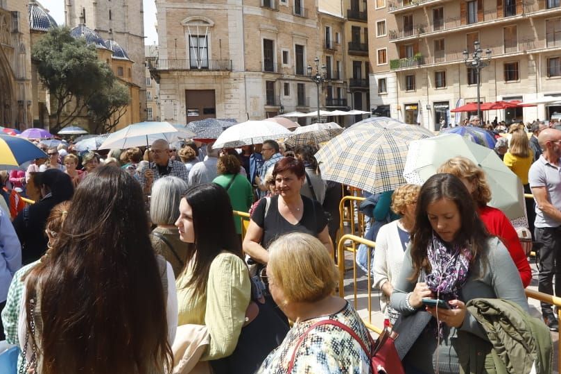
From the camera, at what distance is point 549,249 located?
4.93m

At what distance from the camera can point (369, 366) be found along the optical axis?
6.28ft

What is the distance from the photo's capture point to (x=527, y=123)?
104 feet

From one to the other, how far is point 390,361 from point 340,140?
4012mm

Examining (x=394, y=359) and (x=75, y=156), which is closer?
(x=394, y=359)

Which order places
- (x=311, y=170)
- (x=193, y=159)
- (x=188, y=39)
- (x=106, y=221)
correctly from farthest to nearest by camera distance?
1. (x=188, y=39)
2. (x=193, y=159)
3. (x=311, y=170)
4. (x=106, y=221)

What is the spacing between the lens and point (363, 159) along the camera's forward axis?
522 centimetres

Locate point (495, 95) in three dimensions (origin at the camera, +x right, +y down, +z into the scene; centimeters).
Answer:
(1497, -634, 3616)

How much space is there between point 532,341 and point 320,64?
131 feet

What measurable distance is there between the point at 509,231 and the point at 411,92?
41.0 m

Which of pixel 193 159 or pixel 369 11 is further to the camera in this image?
pixel 369 11

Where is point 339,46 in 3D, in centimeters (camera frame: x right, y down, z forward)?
(532, -1265, 4754)

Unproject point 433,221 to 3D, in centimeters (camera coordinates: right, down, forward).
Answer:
(71, 16, 249)

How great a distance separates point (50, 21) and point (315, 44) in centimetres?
2807

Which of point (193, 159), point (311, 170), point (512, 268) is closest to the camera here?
point (512, 268)

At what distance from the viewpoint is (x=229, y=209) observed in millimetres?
2798

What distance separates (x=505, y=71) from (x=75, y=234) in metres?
38.3

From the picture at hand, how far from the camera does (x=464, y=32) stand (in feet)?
122

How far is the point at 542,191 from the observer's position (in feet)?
15.7

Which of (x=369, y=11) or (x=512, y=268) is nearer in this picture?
(x=512, y=268)

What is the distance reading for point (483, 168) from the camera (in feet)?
13.3

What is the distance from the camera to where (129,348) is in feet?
6.48

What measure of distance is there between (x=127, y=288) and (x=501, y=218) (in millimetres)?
2054
